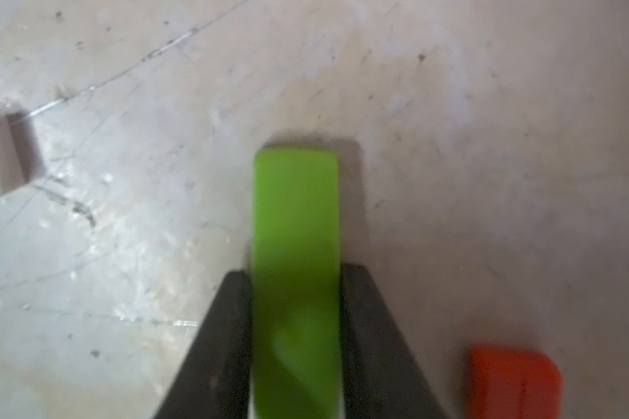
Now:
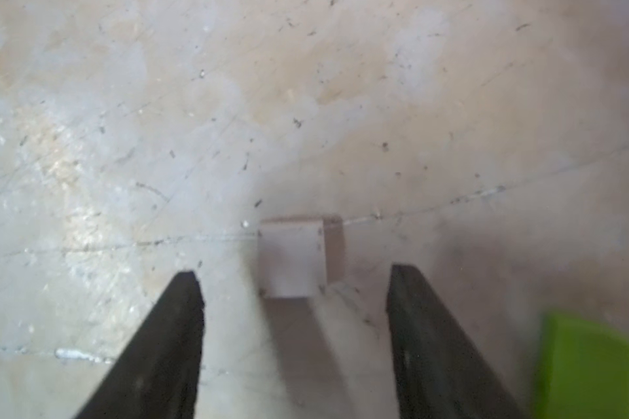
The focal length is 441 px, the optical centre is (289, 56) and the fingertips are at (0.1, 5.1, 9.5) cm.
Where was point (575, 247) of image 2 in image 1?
[284, 73]
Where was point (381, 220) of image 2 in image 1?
[71, 100]
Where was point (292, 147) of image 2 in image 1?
out of view
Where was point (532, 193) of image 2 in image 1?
[229, 26]
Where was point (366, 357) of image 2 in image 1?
[82, 247]
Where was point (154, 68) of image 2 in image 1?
out of view
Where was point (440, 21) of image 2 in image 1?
out of view
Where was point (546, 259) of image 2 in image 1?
[255, 95]
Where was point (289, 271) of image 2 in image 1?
out of view
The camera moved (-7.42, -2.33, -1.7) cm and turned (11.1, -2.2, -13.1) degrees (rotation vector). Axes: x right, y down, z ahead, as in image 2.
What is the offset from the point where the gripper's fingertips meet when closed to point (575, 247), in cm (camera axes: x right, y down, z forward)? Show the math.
In image 1: (284, 73)
Lens distortion: small
Without the rotation = (284, 73) rotated by (-11.1, 2.2, 13.1) degrees = (287, 160)
Shift in x = 287 - 575 = -288 px
Pixels from centre = 287 - 289 = -2 px
Depth = (focal length * move right - pixels from centre * move ahead) / shift = (441 * (-7.42) - (-2) * (-1.7)) / (-288) = (-3272.22 - 3.4) / (-288) = -3275.62 / (-288) = 11.4 cm
Right of the camera ≈ 7.4 cm
Down from the camera ≈ 4.6 cm
Offset = (right, down, depth) - fingertips = (7.4, 4.6, 11.4) - (0.1, 5.1, 9.5) = (7.3, -0.5, 1.9) cm
Between the fingers? no
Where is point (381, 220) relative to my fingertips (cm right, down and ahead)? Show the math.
In image 1: (71, 100)
Lens distortion: small
Without the rotation = (71, 100) rotated by (-11.1, 2.2, 13.1) degrees = (72, 136)
Shift in x = 72 - 381 = -309 px
Pixels from centre = 72 - 289 = -217 px
Depth = (focal length * move right - pixels from centre * move ahead) / shift = (441 * (-7.42) - (-217) * (-1.7)) / (-309) = (-3272.22 - 368.9) / (-309) = -3641.12 / (-309) = 11.8 cm
Right of the camera ≈ 2.4 cm
Down from the camera ≈ 4.1 cm
Offset = (right, down, depth) - fingertips = (2.4, 4.1, 11.8) - (0.1, 5.1, 9.5) = (2.3, -1.0, 2.3) cm
Between the fingers? no
